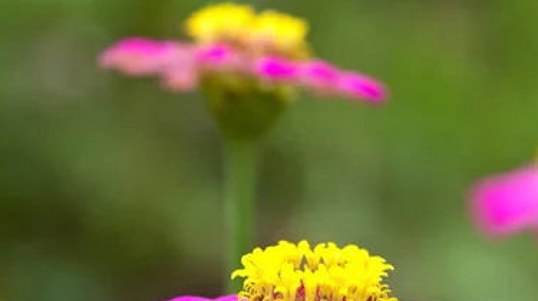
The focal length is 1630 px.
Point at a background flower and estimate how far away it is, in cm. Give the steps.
Location: (240, 58)
Edge pixels: (111, 46), (383, 86)
Apparent span = √((383 − 111)² + (86 − 46)²) = 275 px
Real span ≈ 4.4 cm
Distance = focal length × real span ÷ apparent span = 1630 × 4.4 ÷ 275 = 26.1 cm
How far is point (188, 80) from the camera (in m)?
0.260
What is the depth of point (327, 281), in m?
0.205
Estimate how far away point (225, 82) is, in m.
0.257
